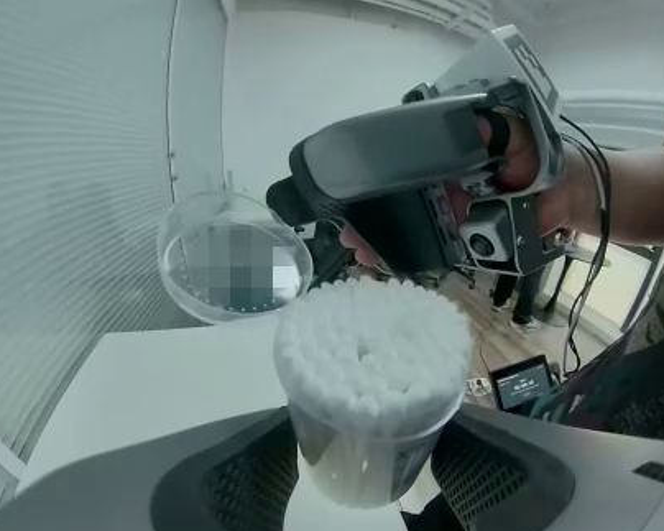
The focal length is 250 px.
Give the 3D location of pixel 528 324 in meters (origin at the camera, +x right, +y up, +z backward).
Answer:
(1.780, -0.517, -1.813)

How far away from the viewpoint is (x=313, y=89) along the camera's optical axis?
200.9cm

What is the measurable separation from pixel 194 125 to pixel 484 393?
7.441 ft

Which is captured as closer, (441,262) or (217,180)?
(441,262)

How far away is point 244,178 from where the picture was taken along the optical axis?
208.5 centimetres

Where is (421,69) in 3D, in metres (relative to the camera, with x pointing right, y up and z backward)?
(0.869, 2.061, -2.143)

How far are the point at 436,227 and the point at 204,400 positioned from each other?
1.514 ft

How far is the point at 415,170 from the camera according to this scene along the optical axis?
0.296 feet

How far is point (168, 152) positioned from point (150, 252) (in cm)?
46.5

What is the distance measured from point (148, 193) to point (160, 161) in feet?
0.560

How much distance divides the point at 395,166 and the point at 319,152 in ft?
0.097

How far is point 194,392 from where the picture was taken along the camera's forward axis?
1.318 feet

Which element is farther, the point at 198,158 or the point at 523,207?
the point at 198,158

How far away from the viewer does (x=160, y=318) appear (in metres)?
0.894

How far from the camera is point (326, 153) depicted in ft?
0.305

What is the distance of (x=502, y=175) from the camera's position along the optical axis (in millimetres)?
120

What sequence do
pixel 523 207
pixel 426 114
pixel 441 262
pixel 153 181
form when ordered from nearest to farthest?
pixel 426 114, pixel 523 207, pixel 441 262, pixel 153 181

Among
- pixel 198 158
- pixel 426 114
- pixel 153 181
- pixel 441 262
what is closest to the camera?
pixel 426 114

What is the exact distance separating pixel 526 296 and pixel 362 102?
2361mm

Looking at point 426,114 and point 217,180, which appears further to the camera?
point 217,180

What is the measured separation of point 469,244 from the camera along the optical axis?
146 mm

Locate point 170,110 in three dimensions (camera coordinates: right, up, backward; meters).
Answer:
(-0.728, 0.693, -0.938)

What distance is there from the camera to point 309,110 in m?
2.064
